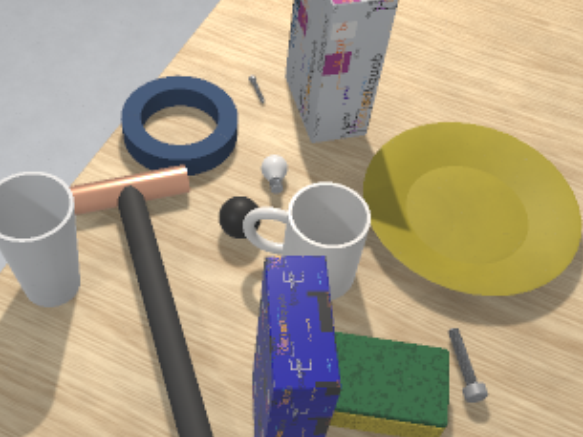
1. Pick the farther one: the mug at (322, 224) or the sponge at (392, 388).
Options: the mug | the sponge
the mug
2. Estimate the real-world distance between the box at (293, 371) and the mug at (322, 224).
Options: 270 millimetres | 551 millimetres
270 millimetres
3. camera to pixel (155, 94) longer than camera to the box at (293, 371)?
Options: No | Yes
Yes
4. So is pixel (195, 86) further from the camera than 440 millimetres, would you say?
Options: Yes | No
Yes
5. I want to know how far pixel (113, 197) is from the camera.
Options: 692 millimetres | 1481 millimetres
692 millimetres
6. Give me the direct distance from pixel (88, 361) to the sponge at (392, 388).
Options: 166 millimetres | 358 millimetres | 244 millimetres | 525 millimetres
244 millimetres
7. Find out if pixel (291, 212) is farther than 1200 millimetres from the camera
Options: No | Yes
No
